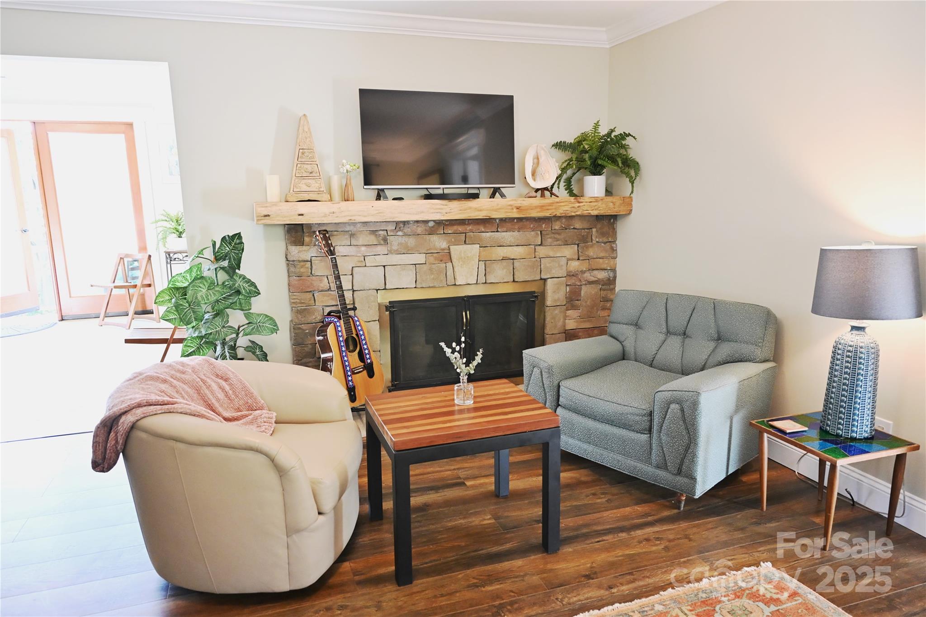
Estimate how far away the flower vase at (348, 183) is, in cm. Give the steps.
Opposite edges: (350, 162), (344, 201)
Physical size ≈ 23.5 cm
Size in the image = √((350 - 344)² + (201 - 162)²) = 39 px
Focal length ≈ 620 px
Distance = focal length × physical size / size in the image = 620 × 23.5 / 39 = 373.6 cm
